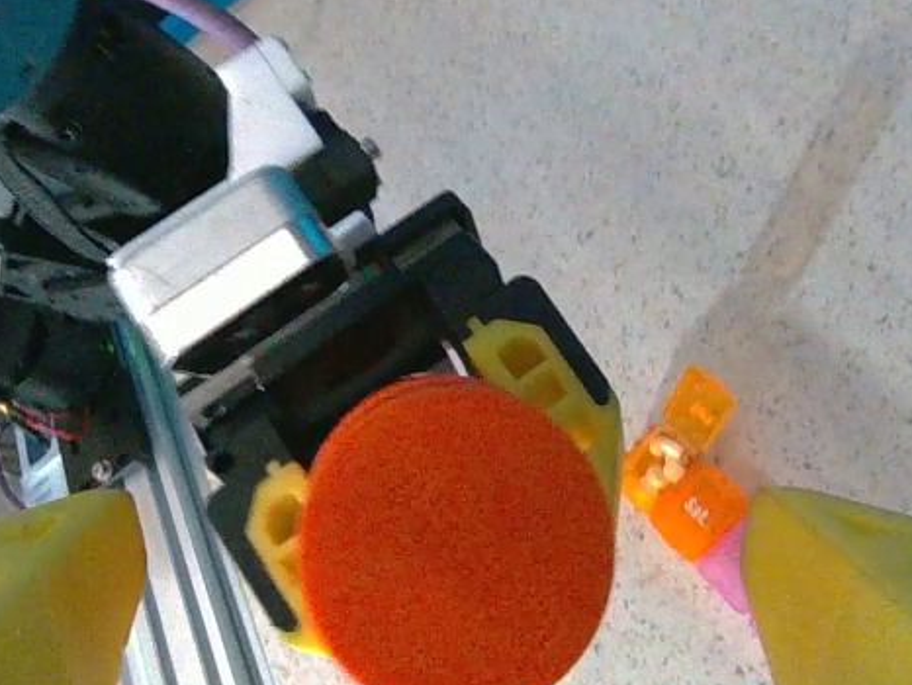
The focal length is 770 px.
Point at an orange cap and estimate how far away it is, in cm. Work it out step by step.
Pixel: (458, 523)
Endpoints: (300, 540), (613, 540)
Size in pixels = 613 - 300 = 313 px
Real size ~ 4.7 cm
Depth = focal length * real size / size in pixels = 770 * 4.7 / 313 = 11.6 cm
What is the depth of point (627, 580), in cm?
37.7
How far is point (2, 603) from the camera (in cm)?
6.5
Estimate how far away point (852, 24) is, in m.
0.437
